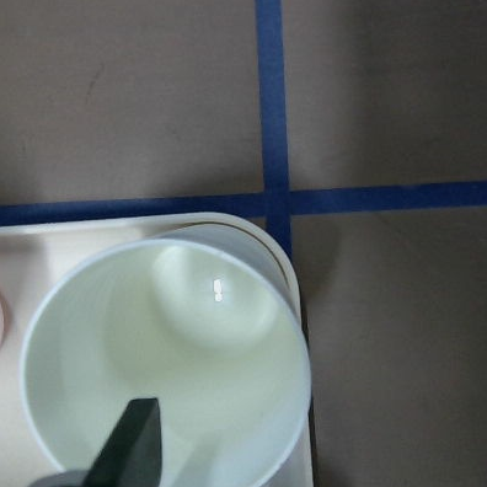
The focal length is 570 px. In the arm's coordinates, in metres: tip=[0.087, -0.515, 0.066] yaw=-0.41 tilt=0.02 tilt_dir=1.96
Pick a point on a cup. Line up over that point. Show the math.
Cup: at (178, 316)
Spot straight below the gripper: (329, 327)
Offset right in the picture ≈ -0.061 m
Offset up in the picture ≈ 0.006 m
Picture right, in the arm's axes = (cos(yaw), sin(yaw)) = (cos(-0.41), sin(-0.41)) = (0.917, -0.399)
Picture up, in the arm's axes = (-sin(yaw), cos(yaw)) = (0.399, 0.917)
Move = offset right × picture right + offset up × picture up = -0.061 × (0.917, -0.399) + 0.006 × (0.399, 0.917) = (-0.054, 0.030) m
New position = tip + move = (0.087, -0.515) + (-0.054, 0.030) = (0.033, -0.485) m
Distance to move = √((-0.054)² + 0.030²) = 0.062 m
Lined up before the move (within 0.02 m)? 0.062 ≥ 0.02, so no
